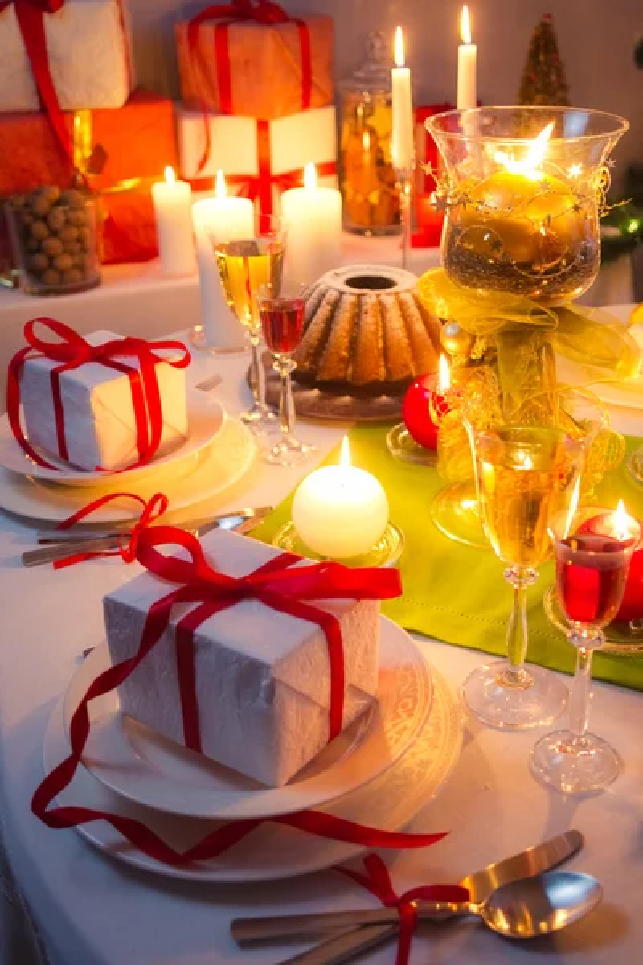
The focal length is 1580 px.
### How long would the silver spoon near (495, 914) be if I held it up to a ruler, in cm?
It comes to about 18.1 centimeters.

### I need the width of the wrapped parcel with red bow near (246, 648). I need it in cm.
14.8 centimeters, roughly.

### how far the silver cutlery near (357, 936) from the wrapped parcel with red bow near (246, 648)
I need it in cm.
It comes to 15.4 centimeters.

